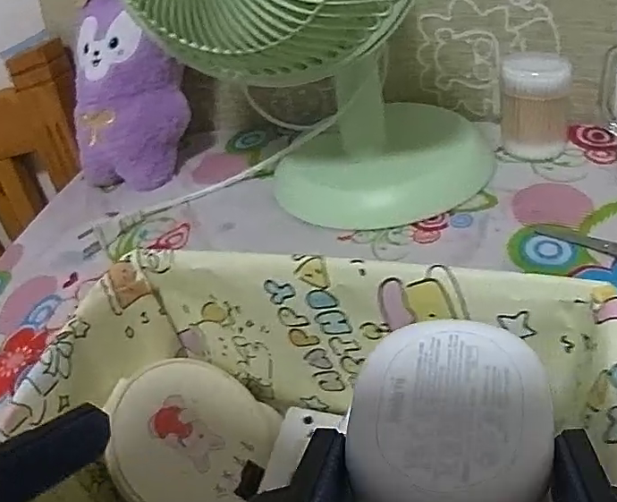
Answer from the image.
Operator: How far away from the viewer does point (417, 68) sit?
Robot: Approximately 18.9 inches
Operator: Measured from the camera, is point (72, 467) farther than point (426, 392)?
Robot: Yes
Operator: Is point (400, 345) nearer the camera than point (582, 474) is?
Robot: No
